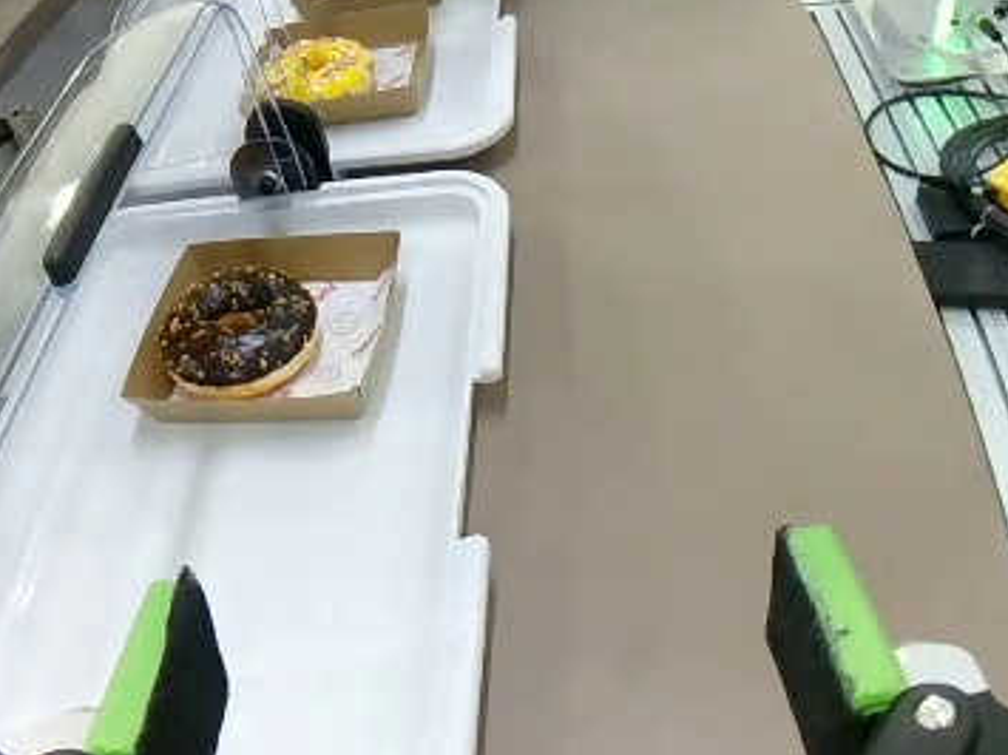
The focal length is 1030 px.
How wide does the hand have to open to take the chocolate donut at pixel 239,333? (in mm) Leave out the unit.
Answer:
92
what is distance of the white tray at pixel 327,546 to the camera
(in mm) Leave out the unit.
Answer:
487
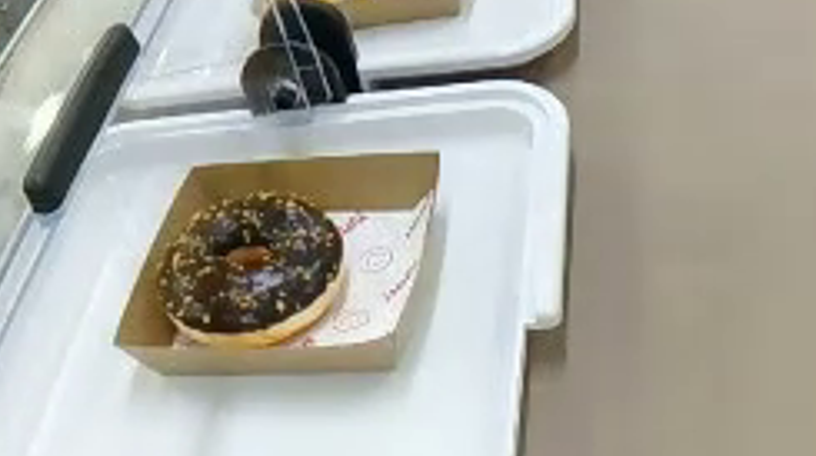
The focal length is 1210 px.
what is distance of the chocolate donut at pixel 251,274 to the camera
(in mm) Leave out the unit.
Answer:
572
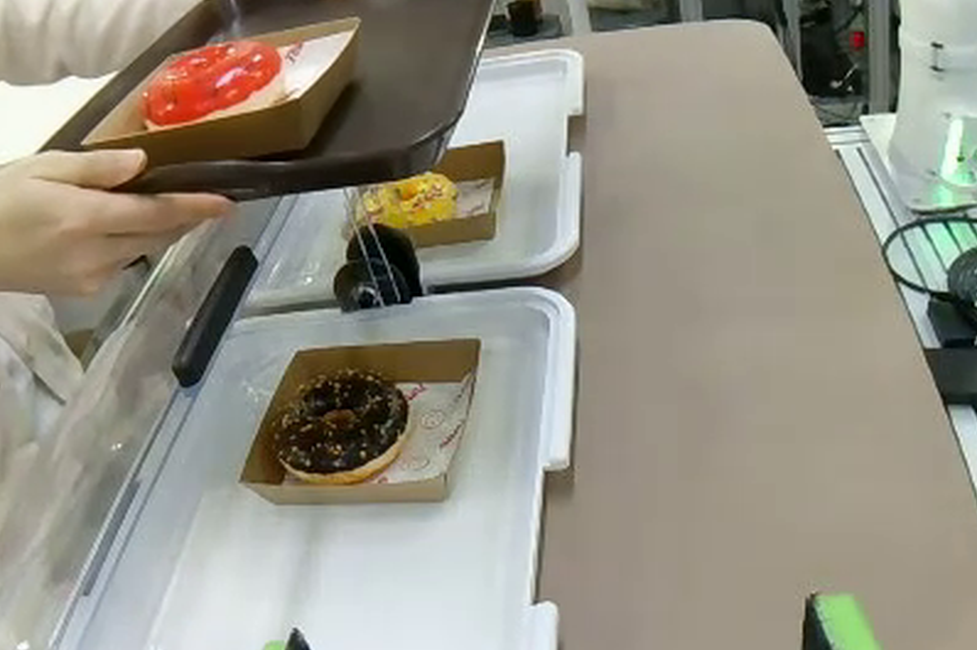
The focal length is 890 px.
what is distance of the chocolate donut at pixel 342,432 to the camera
(in mm) Leave out the unit.
Answer:
572
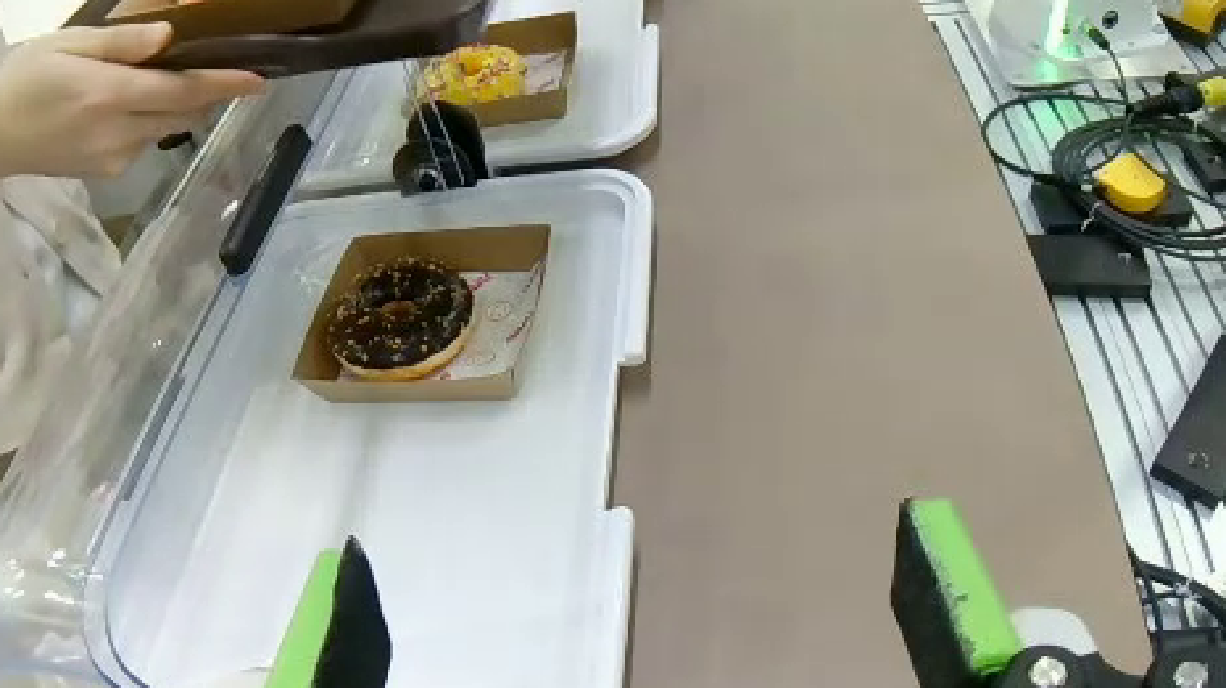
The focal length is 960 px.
what is distance of the chocolate donut at pixel 402,320 to the camera
(in mm) Leave out the unit.
Answer:
575
